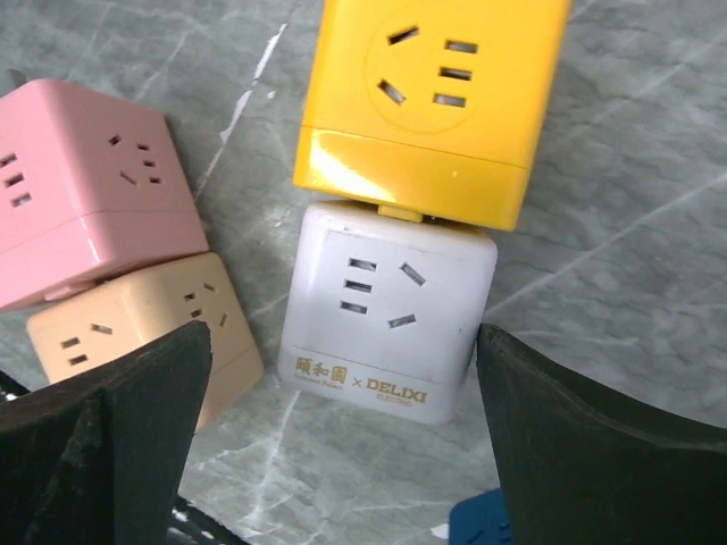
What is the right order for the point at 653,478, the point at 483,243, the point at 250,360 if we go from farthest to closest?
the point at 250,360 → the point at 483,243 → the point at 653,478

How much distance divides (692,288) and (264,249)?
0.164 meters

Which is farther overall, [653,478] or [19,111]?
[19,111]

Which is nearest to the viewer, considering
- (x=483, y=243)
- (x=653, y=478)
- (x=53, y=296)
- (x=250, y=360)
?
(x=653, y=478)

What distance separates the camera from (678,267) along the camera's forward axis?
177mm

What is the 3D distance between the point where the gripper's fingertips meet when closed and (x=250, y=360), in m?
0.069

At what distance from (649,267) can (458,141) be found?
105mm

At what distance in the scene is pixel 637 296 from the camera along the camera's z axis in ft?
0.600

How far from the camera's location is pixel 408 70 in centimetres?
11.9

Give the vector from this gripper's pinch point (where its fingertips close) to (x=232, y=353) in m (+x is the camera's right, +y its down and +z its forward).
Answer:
(-0.044, 0.013, 0.041)

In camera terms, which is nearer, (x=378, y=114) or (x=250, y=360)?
(x=378, y=114)

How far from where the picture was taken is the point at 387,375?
142mm

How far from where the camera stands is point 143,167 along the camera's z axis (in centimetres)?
17.4

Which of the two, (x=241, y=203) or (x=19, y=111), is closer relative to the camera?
(x=19, y=111)

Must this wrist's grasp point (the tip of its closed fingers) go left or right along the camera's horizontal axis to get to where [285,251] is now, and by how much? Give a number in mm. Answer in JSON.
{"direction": "left", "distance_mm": 25}

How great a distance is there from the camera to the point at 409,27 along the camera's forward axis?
0.117 metres

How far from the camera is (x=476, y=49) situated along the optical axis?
4.58 inches

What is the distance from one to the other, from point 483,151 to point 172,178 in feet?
0.407

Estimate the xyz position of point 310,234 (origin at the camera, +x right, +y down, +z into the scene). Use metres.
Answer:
(-0.015, -0.011, 0.138)

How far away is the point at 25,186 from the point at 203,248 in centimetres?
6.4

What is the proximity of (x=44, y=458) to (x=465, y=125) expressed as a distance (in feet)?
0.346

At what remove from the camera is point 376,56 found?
11.9 centimetres

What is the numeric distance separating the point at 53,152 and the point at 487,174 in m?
0.125

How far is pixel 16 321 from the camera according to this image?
24.2 cm

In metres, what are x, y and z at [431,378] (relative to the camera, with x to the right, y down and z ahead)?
(0.019, 0.030, 0.140)

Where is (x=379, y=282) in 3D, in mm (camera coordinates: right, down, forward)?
(4, 3, 136)

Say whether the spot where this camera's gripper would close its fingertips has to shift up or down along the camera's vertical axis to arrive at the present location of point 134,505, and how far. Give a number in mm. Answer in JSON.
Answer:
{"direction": "down", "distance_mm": 29}
